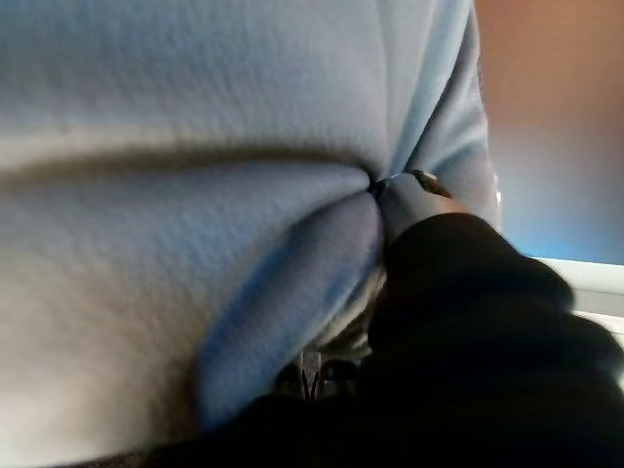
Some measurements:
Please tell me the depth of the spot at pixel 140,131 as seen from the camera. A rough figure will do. 5 cm
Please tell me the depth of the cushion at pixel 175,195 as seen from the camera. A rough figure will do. 5 cm
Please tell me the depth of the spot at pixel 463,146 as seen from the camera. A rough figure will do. 10 cm
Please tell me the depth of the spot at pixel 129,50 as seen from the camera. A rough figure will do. 4 cm
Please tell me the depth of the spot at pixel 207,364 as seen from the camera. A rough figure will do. 6 cm
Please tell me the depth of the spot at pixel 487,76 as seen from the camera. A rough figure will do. 55 cm
